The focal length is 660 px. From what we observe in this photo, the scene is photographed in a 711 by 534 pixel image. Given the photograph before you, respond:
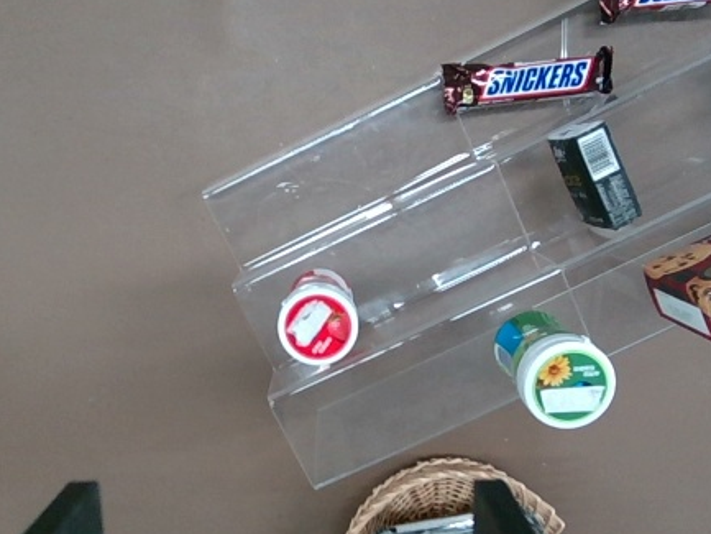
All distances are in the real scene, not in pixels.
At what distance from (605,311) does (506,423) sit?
0.566ft

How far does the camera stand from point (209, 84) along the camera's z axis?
1.815 feet

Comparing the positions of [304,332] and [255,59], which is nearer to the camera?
[304,332]

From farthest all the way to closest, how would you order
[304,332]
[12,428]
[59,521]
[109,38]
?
[12,428] → [109,38] → [304,332] → [59,521]

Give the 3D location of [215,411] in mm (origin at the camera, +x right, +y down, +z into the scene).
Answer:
(-131, 135, 606)

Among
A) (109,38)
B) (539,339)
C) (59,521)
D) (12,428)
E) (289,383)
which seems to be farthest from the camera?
(12,428)

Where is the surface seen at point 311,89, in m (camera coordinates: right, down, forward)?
(-0.038, -0.152, 0.556)

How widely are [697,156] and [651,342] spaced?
16.7cm

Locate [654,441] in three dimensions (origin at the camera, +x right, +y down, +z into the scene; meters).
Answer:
(0.278, 0.162, 0.620)

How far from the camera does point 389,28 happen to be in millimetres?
549

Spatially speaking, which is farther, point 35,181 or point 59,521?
point 35,181

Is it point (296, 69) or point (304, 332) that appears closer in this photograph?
point (304, 332)

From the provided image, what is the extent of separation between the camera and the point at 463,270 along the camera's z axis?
0.587 meters

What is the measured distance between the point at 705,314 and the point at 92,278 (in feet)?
1.573

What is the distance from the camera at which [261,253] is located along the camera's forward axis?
1.887 ft

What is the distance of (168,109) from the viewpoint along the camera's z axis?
1.822 feet

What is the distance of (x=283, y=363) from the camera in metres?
0.542

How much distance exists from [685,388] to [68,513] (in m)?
0.607

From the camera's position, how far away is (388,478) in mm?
618

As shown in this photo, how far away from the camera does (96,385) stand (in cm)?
59.9

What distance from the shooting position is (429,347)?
0.579m

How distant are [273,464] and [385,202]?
268 millimetres

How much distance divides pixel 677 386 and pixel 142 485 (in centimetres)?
50.6
